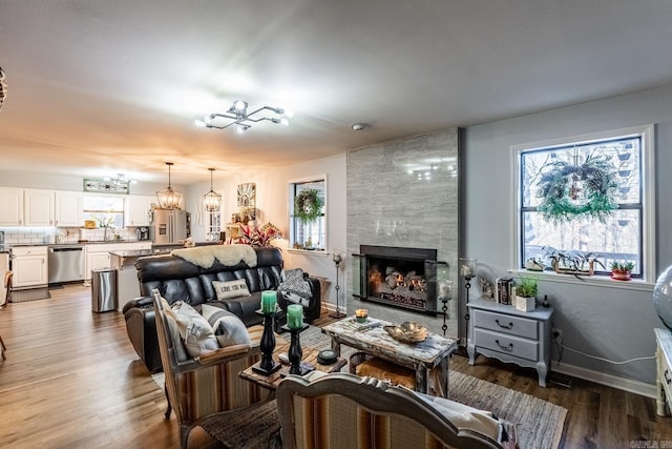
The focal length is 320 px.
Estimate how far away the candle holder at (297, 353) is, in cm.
198.6
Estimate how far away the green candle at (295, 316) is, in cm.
195.0
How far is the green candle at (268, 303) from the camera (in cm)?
196.2
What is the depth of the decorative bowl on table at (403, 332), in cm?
252.7
